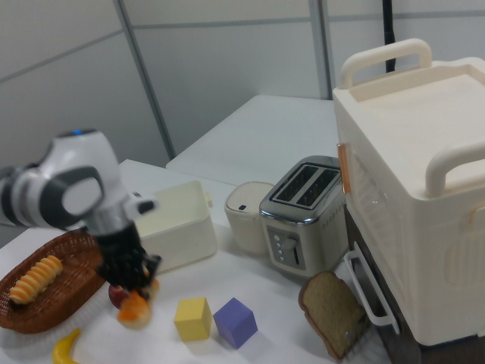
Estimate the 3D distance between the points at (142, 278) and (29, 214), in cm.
27.4
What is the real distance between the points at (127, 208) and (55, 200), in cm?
14.8
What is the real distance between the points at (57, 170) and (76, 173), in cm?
2.7
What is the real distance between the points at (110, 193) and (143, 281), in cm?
19.9
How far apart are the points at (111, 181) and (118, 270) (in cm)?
18.4
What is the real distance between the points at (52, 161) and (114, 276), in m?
0.293
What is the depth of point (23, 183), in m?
0.693
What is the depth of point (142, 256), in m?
0.844
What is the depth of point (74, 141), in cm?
72.4
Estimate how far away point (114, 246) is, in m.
0.809
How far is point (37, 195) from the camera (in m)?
0.670
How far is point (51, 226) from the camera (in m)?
0.693
